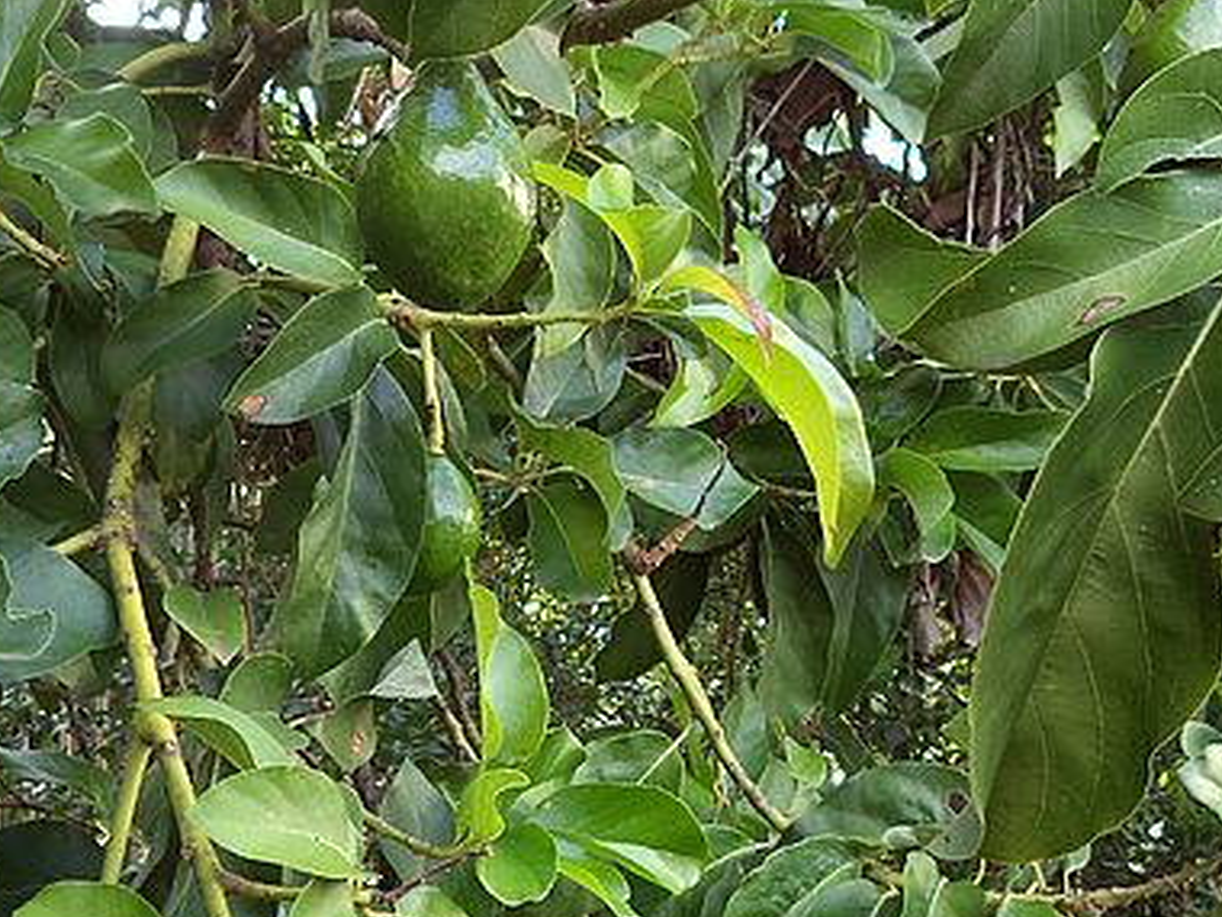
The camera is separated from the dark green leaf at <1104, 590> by 81.9 cm.
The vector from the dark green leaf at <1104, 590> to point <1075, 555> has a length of 1.5 cm.
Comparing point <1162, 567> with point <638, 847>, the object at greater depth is point <638, 847>.
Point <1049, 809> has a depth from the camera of 83.7 cm.
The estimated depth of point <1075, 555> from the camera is 82.0 cm.
